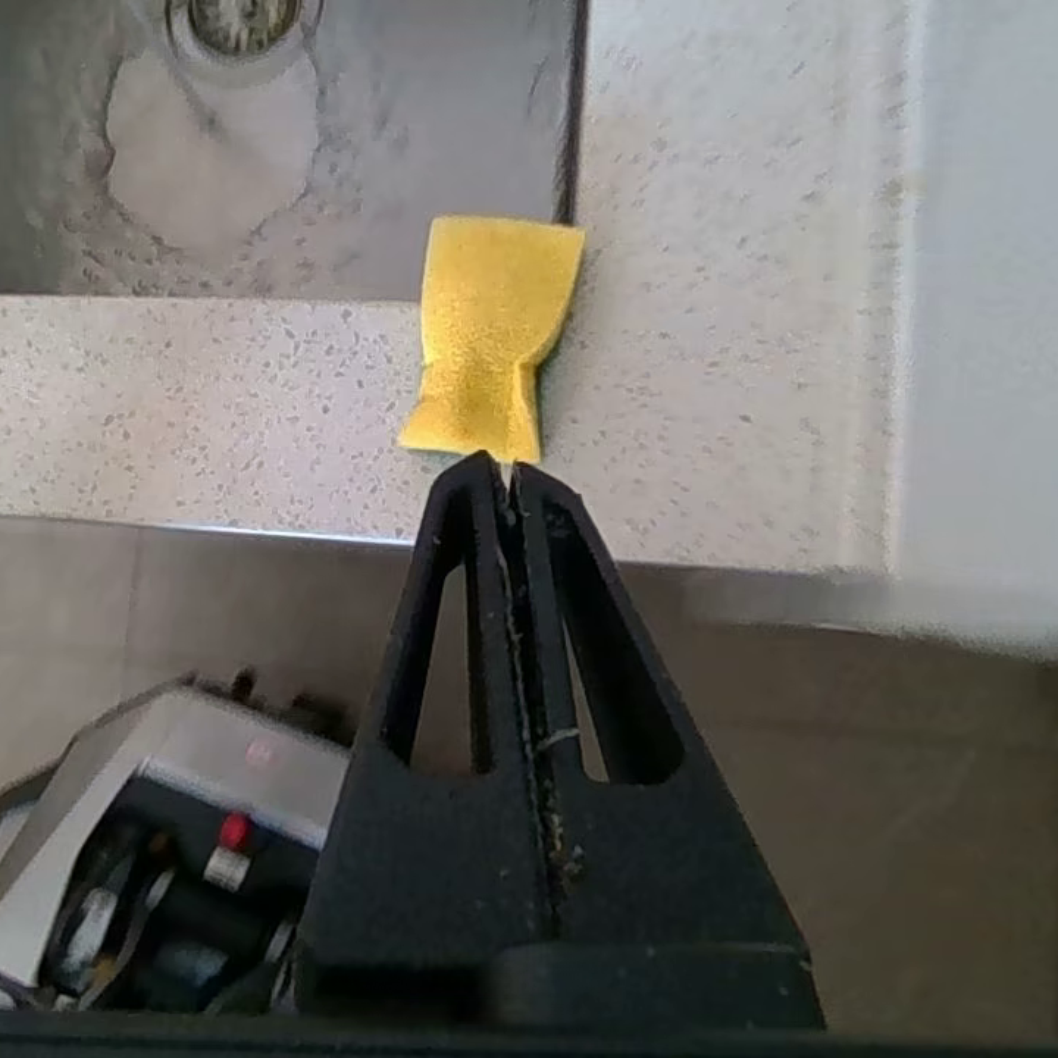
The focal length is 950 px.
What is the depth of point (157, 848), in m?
1.168
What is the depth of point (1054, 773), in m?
1.148
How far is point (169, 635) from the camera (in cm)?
142.4
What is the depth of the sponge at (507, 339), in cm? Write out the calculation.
Physical span ≈ 5.7 cm
Endpoints: (420, 327), (556, 347)
Span in pixels = √((556 - 420)² + (347 - 327)²) = 137 px
Depth = focal length × physical span / span in pixels = 950 × 5.7 / 137 = 39.5 cm
